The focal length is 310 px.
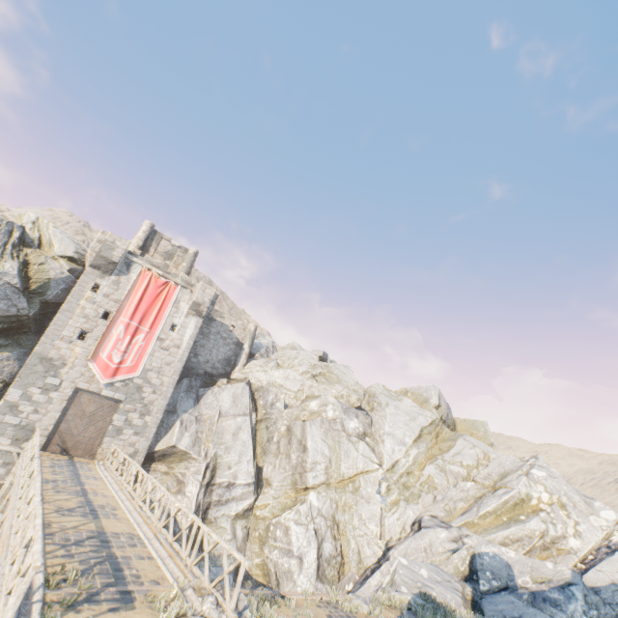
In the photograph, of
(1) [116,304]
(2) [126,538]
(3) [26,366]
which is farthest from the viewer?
(1) [116,304]

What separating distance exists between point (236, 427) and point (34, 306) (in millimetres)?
16878

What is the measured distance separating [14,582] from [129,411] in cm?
1837

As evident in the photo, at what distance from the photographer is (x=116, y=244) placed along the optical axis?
2292 cm

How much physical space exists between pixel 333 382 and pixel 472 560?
61.6 ft

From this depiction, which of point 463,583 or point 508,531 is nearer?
point 463,583

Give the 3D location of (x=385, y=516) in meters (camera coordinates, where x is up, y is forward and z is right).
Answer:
(-13.54, 20.20, 5.02)

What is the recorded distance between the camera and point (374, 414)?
90.9ft

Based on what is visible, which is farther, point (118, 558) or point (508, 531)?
point (508, 531)

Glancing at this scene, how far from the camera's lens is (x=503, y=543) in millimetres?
16016

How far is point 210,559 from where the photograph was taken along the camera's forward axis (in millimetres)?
19484

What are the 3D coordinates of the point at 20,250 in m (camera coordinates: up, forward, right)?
(4.07, 21.53, -20.08)

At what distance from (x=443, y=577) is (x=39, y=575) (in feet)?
48.7

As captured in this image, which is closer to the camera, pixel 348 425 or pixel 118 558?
pixel 118 558

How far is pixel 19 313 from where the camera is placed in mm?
20188

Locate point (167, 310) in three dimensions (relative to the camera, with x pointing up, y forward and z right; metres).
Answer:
(-0.12, 24.92, -11.41)

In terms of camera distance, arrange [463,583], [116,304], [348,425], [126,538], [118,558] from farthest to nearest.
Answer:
1. [348,425]
2. [116,304]
3. [463,583]
4. [126,538]
5. [118,558]

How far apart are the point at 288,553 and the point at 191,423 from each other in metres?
11.7

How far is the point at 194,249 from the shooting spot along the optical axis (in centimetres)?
3241

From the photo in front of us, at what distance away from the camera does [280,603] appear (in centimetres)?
877

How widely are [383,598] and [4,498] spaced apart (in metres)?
20.6

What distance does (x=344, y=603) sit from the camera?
381 inches

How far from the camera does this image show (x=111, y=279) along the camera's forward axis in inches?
897
